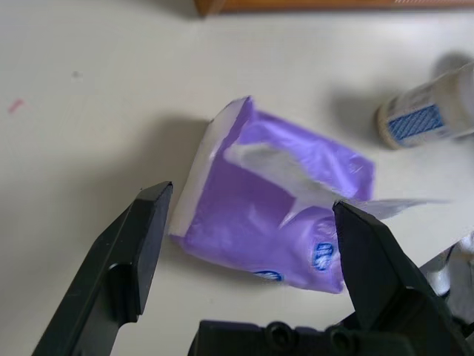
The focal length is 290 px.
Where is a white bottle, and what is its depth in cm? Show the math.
Location: (435, 111)
Edge pixels: (421, 85), (442, 138)
Apparent span = sqrt((442 - 421)^2 + (138 - 85)^2) = 57 px
Actual span ≈ 4.7 cm
Distance = focal length * actual span / apparent span = 290 * 4.7 / 57 = 23.9 cm
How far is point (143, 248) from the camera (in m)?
0.072
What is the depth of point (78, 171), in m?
0.167
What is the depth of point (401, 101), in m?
0.249
